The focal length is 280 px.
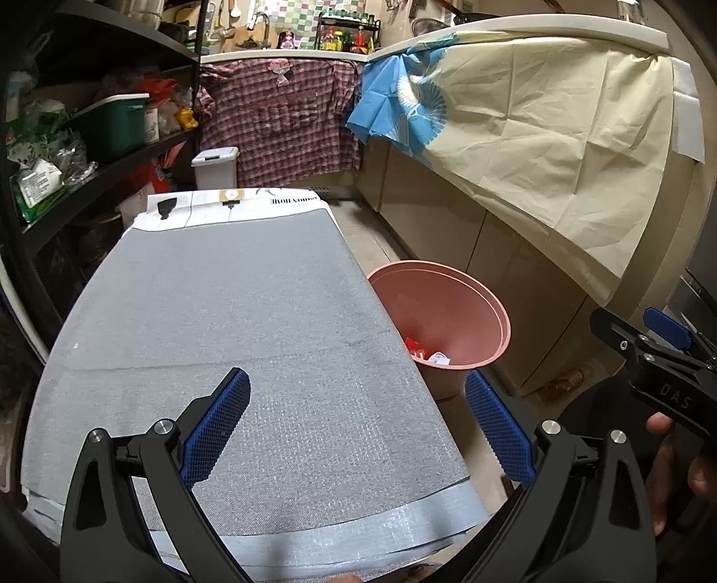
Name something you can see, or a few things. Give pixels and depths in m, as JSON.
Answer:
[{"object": "grey-covered table", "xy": [251, 323], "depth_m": 0.298}]

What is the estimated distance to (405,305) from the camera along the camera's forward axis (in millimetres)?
549

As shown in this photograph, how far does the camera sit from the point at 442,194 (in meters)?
0.703

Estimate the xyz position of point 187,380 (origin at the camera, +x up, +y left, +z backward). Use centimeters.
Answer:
(-8.6, 16.8, -22.2)

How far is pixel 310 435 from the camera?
204mm

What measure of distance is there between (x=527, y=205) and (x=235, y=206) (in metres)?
0.573

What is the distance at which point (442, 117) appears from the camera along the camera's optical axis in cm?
57.0

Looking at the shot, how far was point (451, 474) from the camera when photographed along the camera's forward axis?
0.177 m

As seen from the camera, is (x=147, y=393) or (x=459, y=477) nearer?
(x=459, y=477)

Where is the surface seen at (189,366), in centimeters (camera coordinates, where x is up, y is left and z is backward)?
(-7.5, 17.4, -23.7)

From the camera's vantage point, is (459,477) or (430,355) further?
(430,355)

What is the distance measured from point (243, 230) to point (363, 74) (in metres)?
1.097

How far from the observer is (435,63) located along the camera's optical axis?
0.525 meters

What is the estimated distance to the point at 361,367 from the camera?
264mm

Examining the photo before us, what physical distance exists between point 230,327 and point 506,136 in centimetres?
55.3

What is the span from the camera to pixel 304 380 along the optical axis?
24.8 cm

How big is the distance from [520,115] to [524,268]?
0.297m

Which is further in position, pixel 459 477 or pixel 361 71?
pixel 361 71
